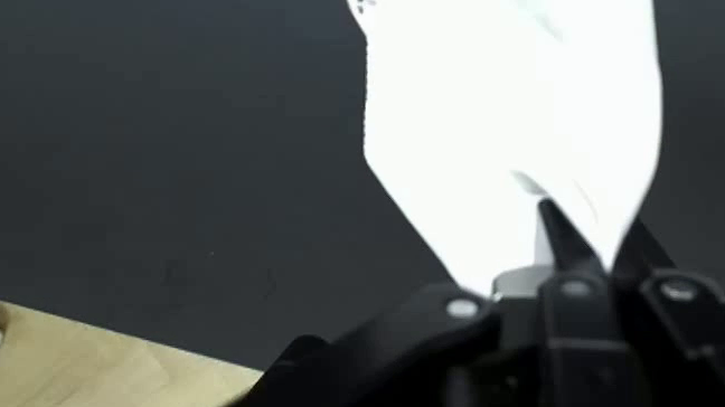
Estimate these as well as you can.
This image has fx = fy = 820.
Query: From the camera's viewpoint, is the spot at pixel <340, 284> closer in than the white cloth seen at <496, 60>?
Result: No.
